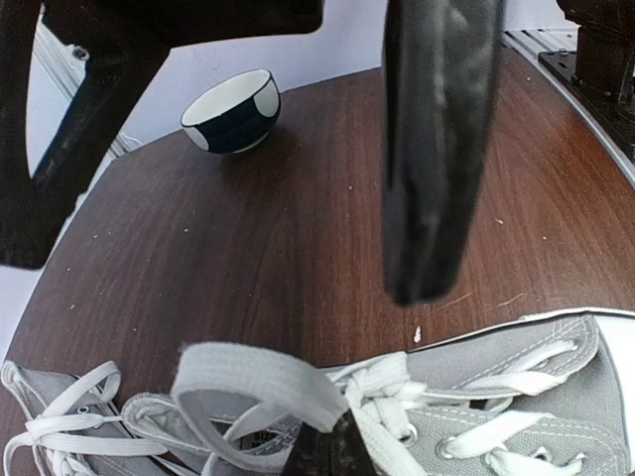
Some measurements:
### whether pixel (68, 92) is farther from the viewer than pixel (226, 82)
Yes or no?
Yes.

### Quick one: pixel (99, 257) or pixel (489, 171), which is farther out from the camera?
Pixel (99, 257).

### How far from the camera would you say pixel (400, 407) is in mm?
96 mm.

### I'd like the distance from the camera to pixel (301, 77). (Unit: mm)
482 mm.

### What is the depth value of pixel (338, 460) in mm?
68 mm.

